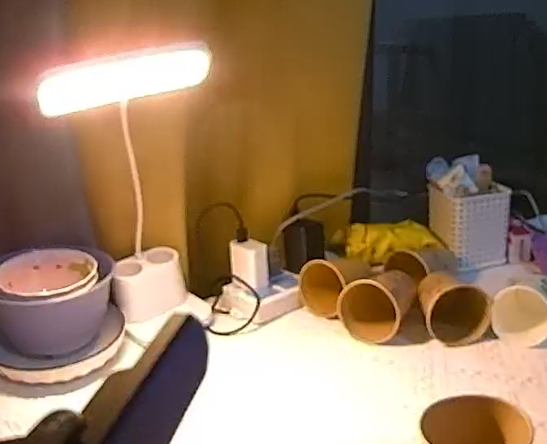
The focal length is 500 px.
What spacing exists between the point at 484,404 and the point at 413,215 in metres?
0.478

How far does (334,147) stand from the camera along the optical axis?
0.667 meters

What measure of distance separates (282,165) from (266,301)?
17.4 centimetres

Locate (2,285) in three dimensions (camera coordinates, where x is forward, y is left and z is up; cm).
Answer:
(48.4, 30.0, -7.0)

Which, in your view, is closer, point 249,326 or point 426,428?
point 426,428

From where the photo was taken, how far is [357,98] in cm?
65.7

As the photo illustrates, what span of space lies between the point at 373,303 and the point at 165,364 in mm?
498

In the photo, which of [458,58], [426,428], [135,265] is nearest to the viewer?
[426,428]

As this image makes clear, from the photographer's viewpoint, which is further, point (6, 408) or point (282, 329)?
point (282, 329)

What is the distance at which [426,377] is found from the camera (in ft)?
1.562

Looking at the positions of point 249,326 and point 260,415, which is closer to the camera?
point 260,415

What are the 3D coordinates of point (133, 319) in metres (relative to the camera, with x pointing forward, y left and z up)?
(0.575, 0.171, -0.115)

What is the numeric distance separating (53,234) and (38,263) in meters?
0.042

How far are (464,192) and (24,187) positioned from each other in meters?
0.600

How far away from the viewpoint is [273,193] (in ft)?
2.135

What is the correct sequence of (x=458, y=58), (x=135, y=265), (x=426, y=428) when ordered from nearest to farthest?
(x=426, y=428) < (x=135, y=265) < (x=458, y=58)

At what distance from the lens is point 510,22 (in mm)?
1086

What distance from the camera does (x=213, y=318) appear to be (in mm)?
616

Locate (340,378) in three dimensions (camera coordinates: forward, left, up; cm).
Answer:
(48.8, -6.3, -16.0)

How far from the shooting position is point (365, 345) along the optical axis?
54.6cm

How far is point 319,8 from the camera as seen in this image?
0.596 meters

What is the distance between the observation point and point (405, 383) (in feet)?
1.536

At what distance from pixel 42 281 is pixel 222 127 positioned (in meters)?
0.290
